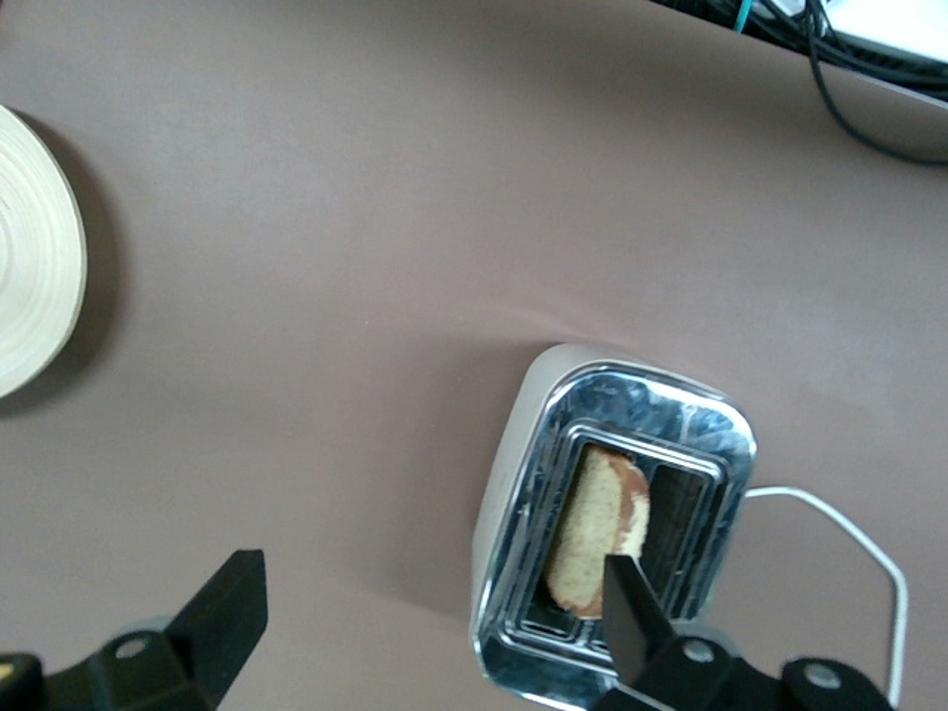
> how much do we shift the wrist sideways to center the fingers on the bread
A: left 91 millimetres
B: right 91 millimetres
B: right 91 millimetres
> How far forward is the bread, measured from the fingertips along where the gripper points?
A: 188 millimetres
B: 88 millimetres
A: 188 millimetres
